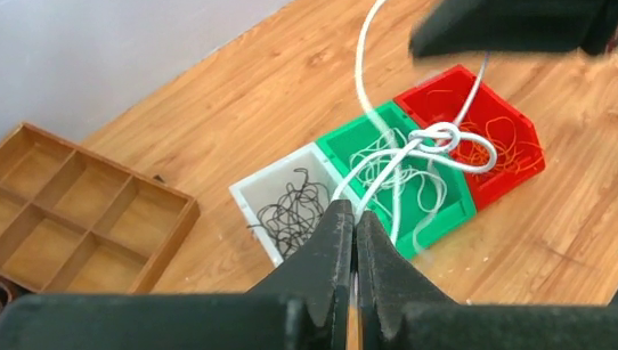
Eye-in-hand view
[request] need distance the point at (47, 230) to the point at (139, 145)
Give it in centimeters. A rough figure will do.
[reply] 18
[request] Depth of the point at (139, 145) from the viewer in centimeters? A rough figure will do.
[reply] 76
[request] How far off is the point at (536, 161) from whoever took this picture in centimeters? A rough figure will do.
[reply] 61
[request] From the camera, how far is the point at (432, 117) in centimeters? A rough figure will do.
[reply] 67
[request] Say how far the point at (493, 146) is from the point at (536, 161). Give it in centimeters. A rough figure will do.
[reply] 6
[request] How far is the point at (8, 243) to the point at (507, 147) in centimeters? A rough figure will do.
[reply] 63
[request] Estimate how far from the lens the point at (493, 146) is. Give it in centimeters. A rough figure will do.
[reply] 61
